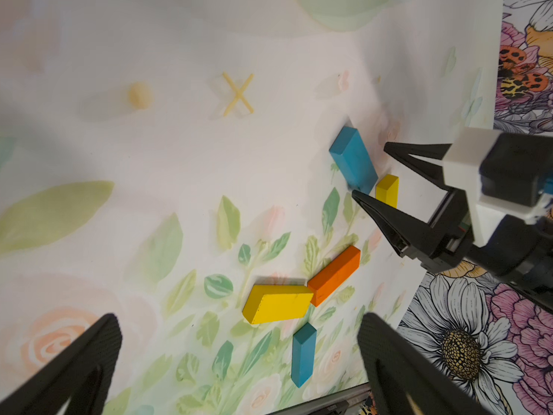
With 4.9 cm more along my pointing direction, would I still be short of the yellow block located at (276,303)? Answer in JSON. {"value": true}
Which direction and how far sideways to align the fingertips with the yellow block located at (276,303) (cm)? Answer in JSON. Positive means right. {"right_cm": 3.2}
Relative to my gripper, is the orange block located at (328,280) on the left or the right? Answer in JSON. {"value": "right"}
Depth to the orange block located at (328,280), please. (Unit: cm) Answer in JSON. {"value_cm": 28.8}
